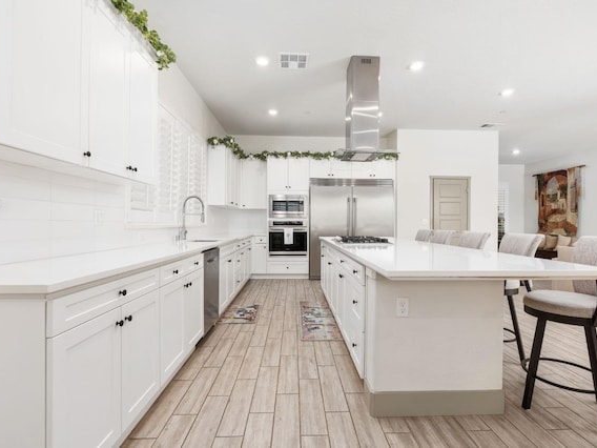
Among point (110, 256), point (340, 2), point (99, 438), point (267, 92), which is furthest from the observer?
point (267, 92)

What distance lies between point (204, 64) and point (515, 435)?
426 centimetres

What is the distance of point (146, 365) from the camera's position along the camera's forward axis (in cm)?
178

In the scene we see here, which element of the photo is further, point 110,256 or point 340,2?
point 340,2

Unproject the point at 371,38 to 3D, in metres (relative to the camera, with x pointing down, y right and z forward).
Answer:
(-1.85, 0.73, 3.11)

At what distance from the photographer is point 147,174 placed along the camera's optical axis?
2436 millimetres

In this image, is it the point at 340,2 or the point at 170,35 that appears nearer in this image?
the point at 340,2

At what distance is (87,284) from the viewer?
1.30 metres

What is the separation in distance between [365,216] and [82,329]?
5.22 m

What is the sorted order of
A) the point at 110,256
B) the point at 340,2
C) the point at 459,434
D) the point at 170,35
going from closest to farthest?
the point at 459,434
the point at 110,256
the point at 340,2
the point at 170,35

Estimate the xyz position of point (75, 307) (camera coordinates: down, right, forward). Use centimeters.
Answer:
(32, -85, 122)

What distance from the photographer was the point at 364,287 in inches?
80.4

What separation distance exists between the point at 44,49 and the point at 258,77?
2.84 m

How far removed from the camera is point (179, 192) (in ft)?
12.4

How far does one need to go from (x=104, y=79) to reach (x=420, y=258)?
2171 millimetres

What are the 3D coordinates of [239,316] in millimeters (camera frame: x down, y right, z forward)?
(1092, -700, 3752)

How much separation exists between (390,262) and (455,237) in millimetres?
2481

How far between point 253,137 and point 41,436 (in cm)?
626

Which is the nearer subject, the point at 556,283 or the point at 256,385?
the point at 256,385

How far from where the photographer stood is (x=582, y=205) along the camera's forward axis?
24.1 ft

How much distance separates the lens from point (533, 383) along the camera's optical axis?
1852mm

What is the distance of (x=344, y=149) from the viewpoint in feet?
12.4

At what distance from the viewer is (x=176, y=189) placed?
3.70 metres
